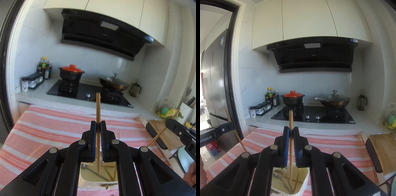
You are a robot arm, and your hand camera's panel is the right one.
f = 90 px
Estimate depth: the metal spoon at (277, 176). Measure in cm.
28.3 centimeters.
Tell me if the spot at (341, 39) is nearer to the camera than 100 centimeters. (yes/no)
Yes.
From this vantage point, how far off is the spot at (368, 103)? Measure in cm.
80.4 centimeters.
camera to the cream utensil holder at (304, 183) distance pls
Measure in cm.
18.3 centimeters.
